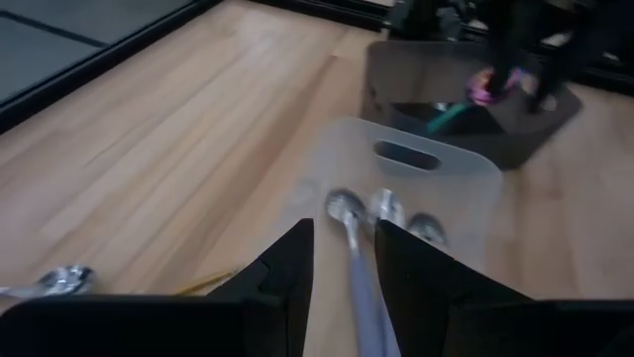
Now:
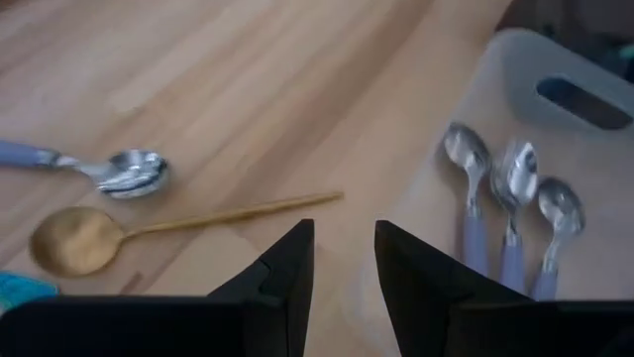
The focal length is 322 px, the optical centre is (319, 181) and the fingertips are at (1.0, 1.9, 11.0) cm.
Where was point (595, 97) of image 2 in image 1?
[409, 149]
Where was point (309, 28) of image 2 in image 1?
[216, 138]
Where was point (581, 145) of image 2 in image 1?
[422, 185]
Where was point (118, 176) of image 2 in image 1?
[46, 292]
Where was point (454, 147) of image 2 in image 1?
[335, 209]
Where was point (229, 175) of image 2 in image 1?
[150, 270]
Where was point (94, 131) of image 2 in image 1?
[26, 260]
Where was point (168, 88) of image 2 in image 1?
[97, 209]
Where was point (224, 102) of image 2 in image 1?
[144, 212]
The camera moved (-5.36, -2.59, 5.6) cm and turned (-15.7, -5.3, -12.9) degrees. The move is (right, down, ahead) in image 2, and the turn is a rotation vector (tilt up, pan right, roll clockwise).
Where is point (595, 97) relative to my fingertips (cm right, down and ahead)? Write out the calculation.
Match in image 1: (409, 149)
Lens distortion: small
Without the rotation = (409, 149) rotated by (15.7, 5.3, 12.9) degrees = (464, 80)
Parallax in x = 464 − 595 = -131 px
Pixels from centre = 464 − 319 = 145 px
Depth = (focal length × move right − pixels from centre × move ahead) / parallax = (322 × (-5.36) − 145 × 5.6) / (-131) = (-1725.92 − 812) / (-131) = -2537.92 / (-131) = 19.4 cm
Right of the camera ≈ 16.9 cm
Down from the camera ≈ -5.1 cm
From the fingertips = (right, down, depth) − fingertips = (16.9, -5.1, 19.4) − (1.0, 1.9, 11.0) = (15.9, -7.0, 8.4) cm
Between the fingers? no
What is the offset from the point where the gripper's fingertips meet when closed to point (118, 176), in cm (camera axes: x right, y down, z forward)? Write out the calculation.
Match in image 1: (46, 292)
Lens distortion: small
Without the rotation = (46, 292) rotated by (15.7, 5.3, 12.9) degrees = (94, 143)
Parallax in y = 143 − 176 = -33 px
Pixels from centre = 143 − 181 = -38 px
Depth = (focal length × move down − pixels from centre × move ahead) / parallax = (322 × (-2.59) − (-38) × 5.6) / (-33) = (-833.98 − (-212.8)) / (-33) = -621.18 / (-33) = 18.8 cm
Right of the camera = (x − centre x) × depth / focal length = (118 − 319) × 18.8 / 322 = -11.7 cm
Down from the camera = (y − centre y) × depth / focal length = (176 − 181) × 18.8 / 322 = -0.3 cm
From the fingertips = (right, down, depth) − fingertips = (-11.7, -0.3, 18.8) − (1.0, 1.9, 11.0) = (-12.7, -2.2, 7.8) cm
Between the fingers? no
